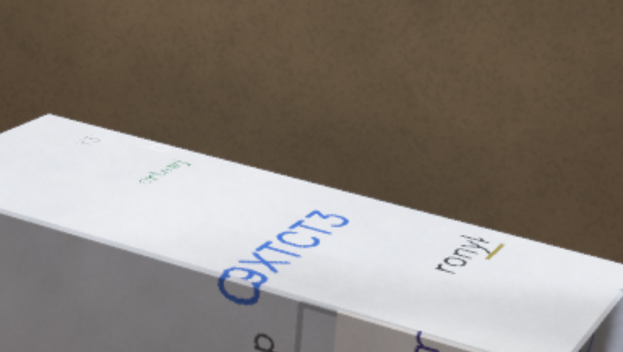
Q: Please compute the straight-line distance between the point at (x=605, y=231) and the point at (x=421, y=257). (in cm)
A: 9 cm
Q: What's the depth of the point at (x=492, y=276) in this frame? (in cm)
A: 32 cm
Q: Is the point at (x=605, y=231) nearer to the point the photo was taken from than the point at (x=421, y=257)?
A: nope
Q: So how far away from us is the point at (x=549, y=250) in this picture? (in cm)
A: 34 cm
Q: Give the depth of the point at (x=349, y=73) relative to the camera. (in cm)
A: 41 cm
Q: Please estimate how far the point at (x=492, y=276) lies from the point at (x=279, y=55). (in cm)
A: 11 cm
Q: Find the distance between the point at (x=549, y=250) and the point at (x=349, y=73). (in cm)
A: 9 cm
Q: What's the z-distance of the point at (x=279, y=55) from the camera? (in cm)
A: 41 cm
